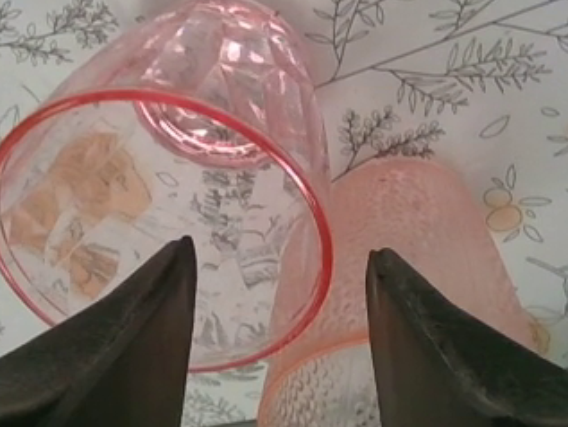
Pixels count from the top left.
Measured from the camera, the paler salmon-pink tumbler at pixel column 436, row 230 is 0.20 m away.
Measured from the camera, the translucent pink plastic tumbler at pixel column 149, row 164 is 0.26 m away.
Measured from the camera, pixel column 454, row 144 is 0.24 m away.
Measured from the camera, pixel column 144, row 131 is 0.25 m away.
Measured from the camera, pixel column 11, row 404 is 0.07 m away.
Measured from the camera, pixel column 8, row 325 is 0.33 m away.
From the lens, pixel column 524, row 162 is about 0.24 m away.
